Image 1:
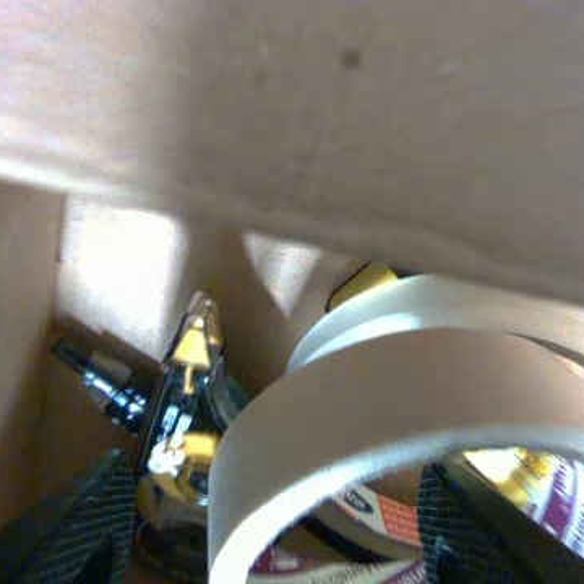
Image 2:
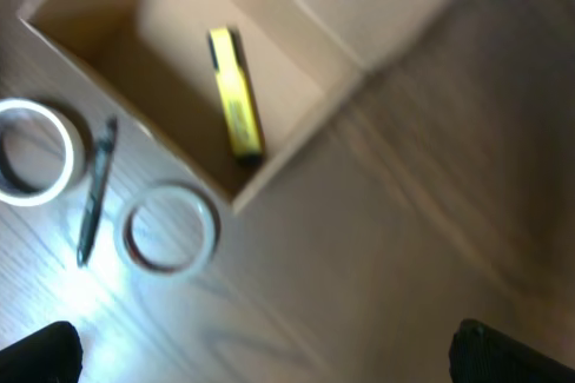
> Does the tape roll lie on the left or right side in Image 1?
Right
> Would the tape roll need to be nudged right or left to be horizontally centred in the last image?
Right
